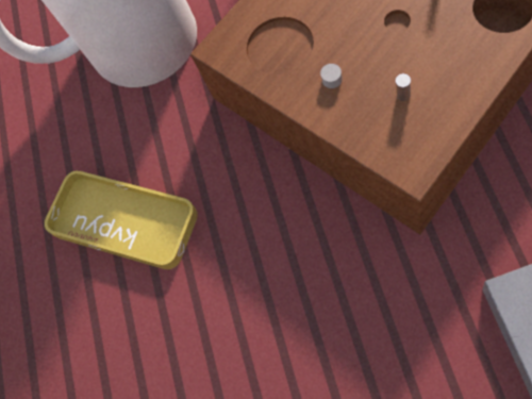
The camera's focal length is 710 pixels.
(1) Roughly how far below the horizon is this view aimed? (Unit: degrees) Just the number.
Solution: 66
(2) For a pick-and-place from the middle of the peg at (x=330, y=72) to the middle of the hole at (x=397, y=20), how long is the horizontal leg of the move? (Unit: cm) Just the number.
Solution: 4.9
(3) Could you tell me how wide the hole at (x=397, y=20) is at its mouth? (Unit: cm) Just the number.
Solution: 1.4
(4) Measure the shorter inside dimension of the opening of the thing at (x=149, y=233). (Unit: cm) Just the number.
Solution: 3.6
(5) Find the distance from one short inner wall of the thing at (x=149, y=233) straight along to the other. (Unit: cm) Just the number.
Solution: 8.0
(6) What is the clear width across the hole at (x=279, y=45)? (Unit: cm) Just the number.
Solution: 3.7
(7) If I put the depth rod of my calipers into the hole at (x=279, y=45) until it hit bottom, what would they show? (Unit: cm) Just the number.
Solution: 0.3
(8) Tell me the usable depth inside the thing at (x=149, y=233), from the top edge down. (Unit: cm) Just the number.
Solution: 0.8
